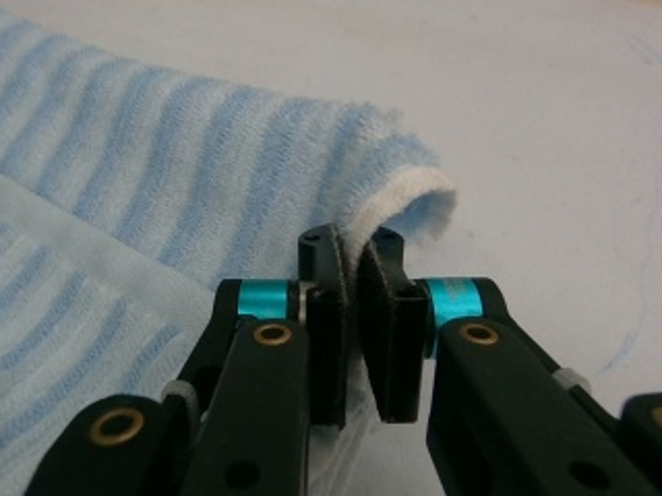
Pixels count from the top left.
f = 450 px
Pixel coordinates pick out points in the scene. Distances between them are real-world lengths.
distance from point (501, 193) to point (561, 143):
1.4 inches.
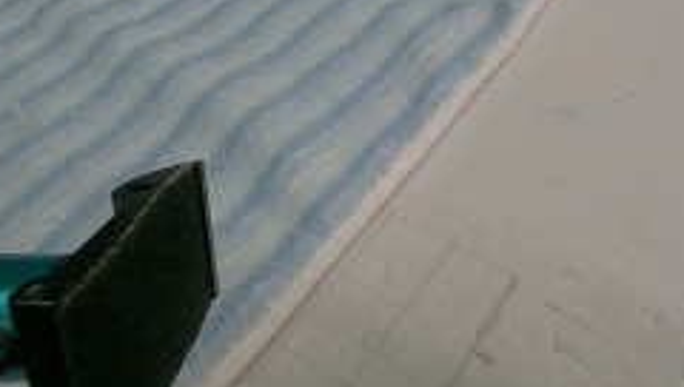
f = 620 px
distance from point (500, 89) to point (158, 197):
5.6 inches.
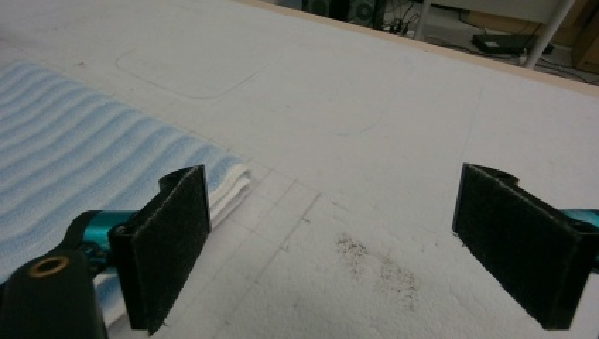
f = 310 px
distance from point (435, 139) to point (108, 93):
11.4 inches.
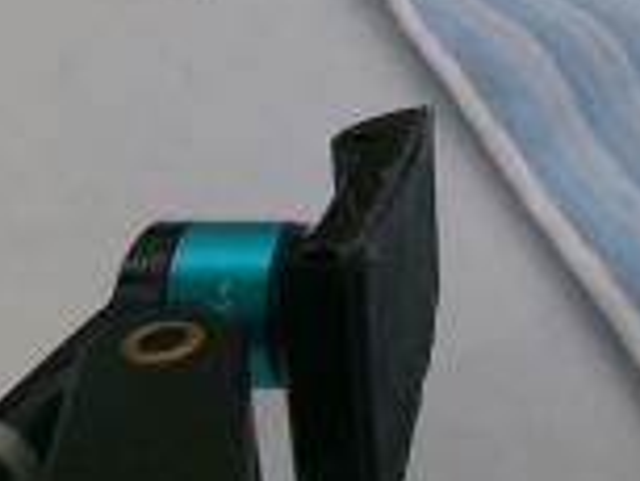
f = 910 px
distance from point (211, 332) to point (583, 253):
4.7 inches.
